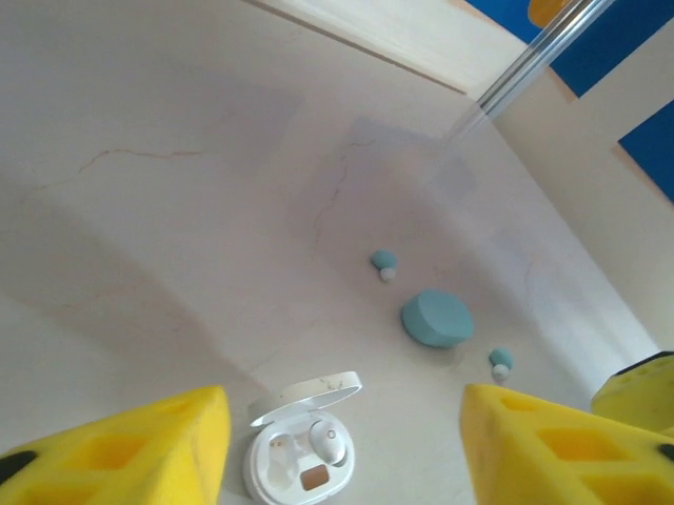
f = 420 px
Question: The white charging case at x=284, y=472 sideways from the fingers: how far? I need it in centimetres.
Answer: 3 centimetres left

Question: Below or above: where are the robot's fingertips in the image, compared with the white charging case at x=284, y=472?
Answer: above

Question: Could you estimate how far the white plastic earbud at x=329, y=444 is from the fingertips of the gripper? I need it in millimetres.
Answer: 130 millimetres

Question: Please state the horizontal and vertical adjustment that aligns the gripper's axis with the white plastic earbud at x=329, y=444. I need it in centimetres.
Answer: 1 centimetre left, 11 centimetres down

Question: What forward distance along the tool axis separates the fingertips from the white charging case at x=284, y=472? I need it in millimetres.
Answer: 60 millimetres

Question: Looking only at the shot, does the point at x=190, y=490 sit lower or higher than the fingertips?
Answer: lower

